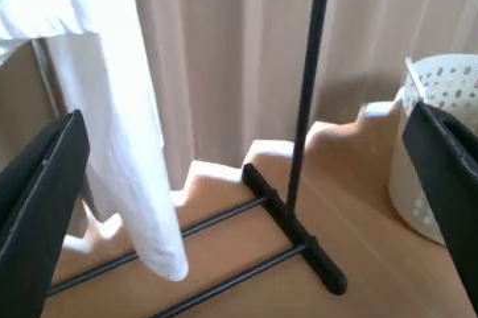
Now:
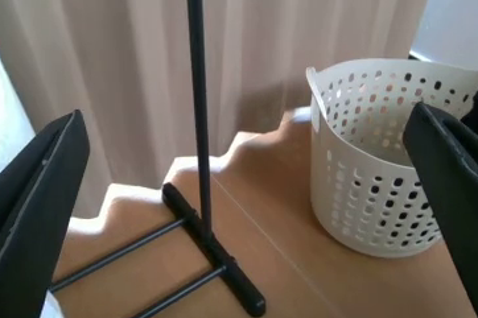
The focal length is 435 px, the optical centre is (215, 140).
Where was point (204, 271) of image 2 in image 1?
[285, 248]
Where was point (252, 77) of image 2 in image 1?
[337, 68]
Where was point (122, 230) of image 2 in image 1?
[204, 204]
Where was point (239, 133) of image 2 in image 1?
[316, 123]
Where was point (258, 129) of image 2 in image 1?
[334, 120]
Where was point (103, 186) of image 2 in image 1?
[188, 162]
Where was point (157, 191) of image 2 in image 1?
[238, 171]
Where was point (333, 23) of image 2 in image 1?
[420, 18]
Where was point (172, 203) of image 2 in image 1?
[252, 183]
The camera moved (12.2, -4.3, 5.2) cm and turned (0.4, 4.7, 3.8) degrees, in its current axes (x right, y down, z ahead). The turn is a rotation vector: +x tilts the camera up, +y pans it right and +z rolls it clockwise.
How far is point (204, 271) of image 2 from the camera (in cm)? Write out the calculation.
Match in image 1: (285, 248)
Lens distortion: small
Without the rotation = (285, 248) rotated by (-0.4, -4.7, -3.8) degrees = (256, 246)
Shift in x = 256 - 204 = 52 px
Pixels from centre = 256 - 215 = 41 px
Depth = (focal length * move right - pixels from centre * move ahead) / shift = (435 * 12.2 - 41 * 5.2) / 52 = (5307 - 213.2) / 52 = 5093.8 / 52 = 98.0 cm
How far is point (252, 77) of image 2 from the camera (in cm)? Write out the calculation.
Match in image 1: (337, 68)
Lens distortion: small
Without the rotation = (337, 68) rotated by (-0.4, -4.7, -3.8) degrees = (294, 66)
Shift in x = 294 - 252 = 42 px
Pixels from centre = 294 - 215 = 79 px
Depth = (focal length * move right - pixels from centre * move ahead) / shift = (435 * 12.2 - 79 * 5.2) / 42 = (5307 - 410.8) / 42 = 4896.2 / 42 = 116.6 cm
